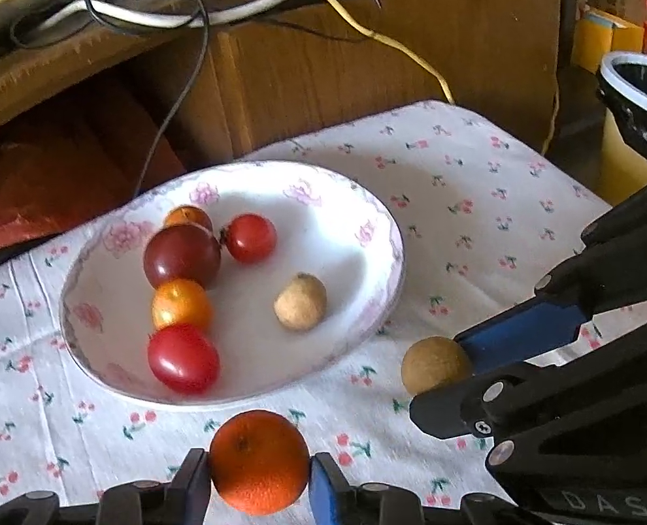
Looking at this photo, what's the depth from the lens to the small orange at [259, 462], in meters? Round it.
0.13m from the camera.
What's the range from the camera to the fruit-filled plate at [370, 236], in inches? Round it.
Estimated at 10in.
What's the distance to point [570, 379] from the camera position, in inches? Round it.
About 4in from the camera.
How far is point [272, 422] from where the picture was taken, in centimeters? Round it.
Approximately 15cm.
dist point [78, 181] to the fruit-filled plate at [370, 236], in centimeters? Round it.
About 23cm apart.
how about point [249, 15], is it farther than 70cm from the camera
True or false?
False.
